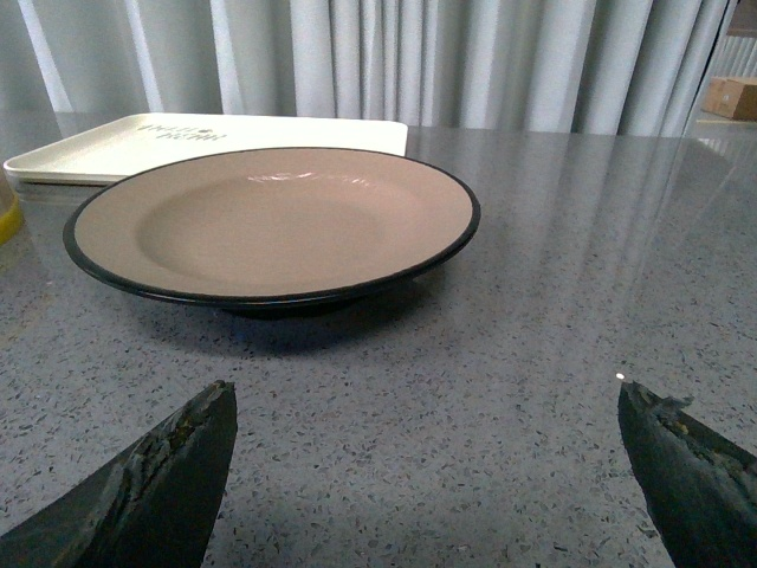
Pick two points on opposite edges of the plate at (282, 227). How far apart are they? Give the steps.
True size ≈ 20.0 cm
Edges: (64, 237), (477, 220)
Apparent size = √((477 - 64)² + (237 - 220)²) = 413 px
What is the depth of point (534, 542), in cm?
14.7
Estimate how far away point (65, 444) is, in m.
0.177
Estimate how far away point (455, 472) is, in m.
0.169
